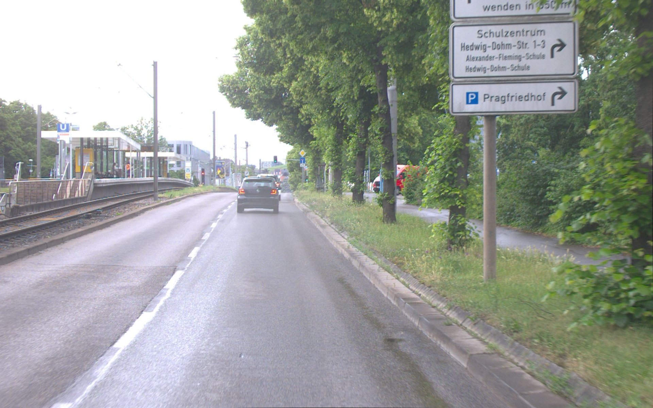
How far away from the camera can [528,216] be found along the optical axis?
32011 mm

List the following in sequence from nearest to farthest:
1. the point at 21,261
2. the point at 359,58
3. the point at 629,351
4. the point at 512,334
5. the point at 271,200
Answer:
the point at 629,351 → the point at 512,334 → the point at 21,261 → the point at 359,58 → the point at 271,200

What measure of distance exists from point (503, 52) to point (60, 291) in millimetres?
6879

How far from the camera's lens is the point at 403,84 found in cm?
3871

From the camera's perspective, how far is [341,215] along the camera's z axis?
119ft

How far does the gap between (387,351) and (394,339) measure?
0.97 meters

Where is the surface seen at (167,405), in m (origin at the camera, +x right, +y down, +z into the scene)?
(-1.14, 1.48, 8.46)

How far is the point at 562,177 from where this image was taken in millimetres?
31350

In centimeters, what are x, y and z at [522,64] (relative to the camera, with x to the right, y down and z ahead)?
(263, -178, 1548)

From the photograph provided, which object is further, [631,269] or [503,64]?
[503,64]

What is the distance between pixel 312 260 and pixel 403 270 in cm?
453

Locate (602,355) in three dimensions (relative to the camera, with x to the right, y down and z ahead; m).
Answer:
(2.15, 1.19, 8.98)

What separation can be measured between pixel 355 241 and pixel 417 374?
16.2 m

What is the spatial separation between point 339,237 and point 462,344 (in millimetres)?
19090

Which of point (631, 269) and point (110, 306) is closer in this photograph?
point (631, 269)

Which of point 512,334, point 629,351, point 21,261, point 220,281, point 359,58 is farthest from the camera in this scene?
point 359,58

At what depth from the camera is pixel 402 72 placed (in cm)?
3517

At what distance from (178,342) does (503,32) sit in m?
6.49

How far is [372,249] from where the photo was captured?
2332cm

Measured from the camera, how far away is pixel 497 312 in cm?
1196

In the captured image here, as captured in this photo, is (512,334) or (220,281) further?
(220,281)

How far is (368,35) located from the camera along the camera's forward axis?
31.2 metres

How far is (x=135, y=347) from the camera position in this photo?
11.4 metres
